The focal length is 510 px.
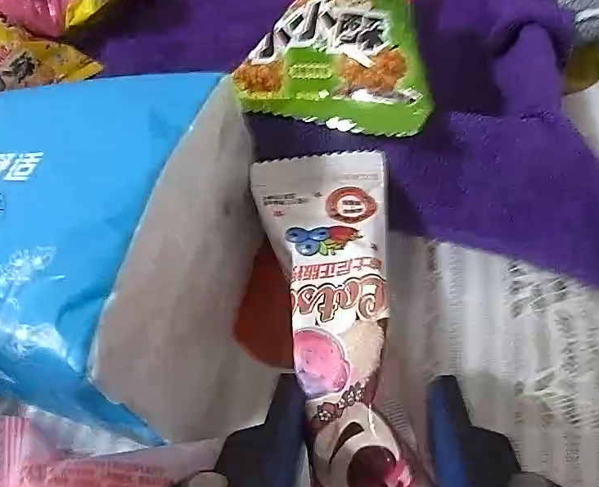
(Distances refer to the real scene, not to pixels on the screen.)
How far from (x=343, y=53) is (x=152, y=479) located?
117mm

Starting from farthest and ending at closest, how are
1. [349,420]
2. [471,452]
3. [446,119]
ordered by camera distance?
[446,119]
[349,420]
[471,452]

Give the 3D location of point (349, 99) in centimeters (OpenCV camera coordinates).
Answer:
(1.3, -3.8, 13.0)

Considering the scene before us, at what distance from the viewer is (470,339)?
0.13 m

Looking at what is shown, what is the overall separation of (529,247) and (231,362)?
0.09 meters

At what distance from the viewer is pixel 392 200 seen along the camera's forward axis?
14.8cm

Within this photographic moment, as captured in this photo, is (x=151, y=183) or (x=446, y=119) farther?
(x=446, y=119)

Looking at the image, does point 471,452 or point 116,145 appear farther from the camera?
point 116,145

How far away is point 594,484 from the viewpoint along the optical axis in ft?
0.32

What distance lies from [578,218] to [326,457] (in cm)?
9.3

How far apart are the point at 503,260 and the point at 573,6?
13.3 centimetres

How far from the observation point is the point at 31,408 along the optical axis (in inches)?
5.46

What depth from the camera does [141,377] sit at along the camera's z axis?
0.10m

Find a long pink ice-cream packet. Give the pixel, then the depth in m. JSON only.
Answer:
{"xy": [338, 278], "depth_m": 0.118}

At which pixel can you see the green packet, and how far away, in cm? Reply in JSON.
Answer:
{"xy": [338, 49], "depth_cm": 13.2}

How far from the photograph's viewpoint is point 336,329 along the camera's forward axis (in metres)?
0.11

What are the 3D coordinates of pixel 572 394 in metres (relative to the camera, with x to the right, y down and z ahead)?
(0.070, 0.040, 0.113)

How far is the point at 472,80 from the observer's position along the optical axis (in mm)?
185

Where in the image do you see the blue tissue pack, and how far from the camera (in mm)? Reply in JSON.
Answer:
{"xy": [15, 237], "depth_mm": 100}

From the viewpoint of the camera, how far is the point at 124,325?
0.312ft
